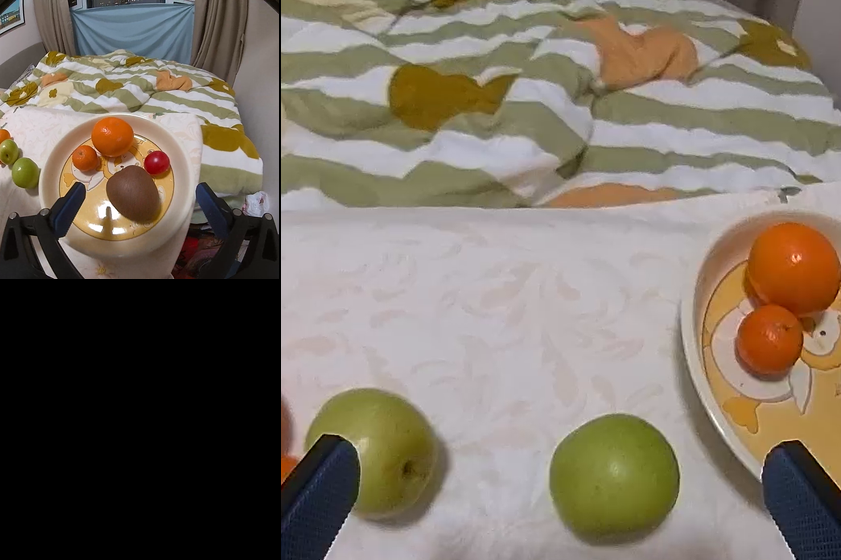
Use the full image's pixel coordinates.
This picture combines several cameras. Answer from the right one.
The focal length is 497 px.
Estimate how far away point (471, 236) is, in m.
0.29
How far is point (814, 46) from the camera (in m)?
1.03
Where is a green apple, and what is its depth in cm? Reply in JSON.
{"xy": [613, 476], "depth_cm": 17.6}
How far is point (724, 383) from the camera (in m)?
0.25
